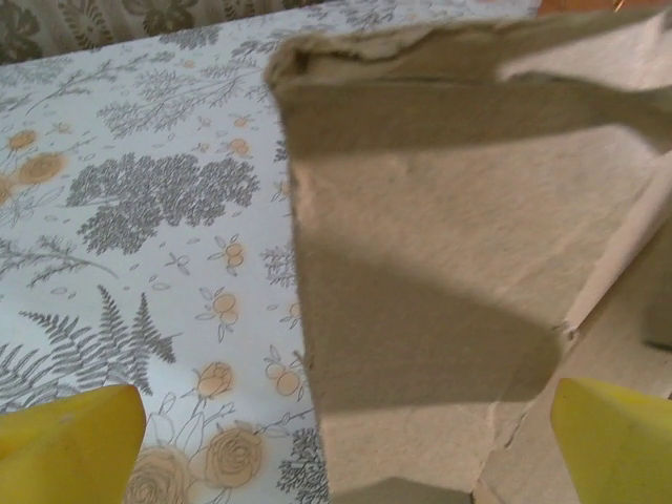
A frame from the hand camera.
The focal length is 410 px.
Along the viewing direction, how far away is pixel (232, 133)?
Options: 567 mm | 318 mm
318 mm
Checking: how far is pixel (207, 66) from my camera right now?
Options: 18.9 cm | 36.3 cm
36.3 cm
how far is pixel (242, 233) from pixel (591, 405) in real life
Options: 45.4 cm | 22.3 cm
22.3 cm
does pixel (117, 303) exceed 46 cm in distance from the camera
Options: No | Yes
No
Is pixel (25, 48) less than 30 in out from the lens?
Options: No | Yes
Yes
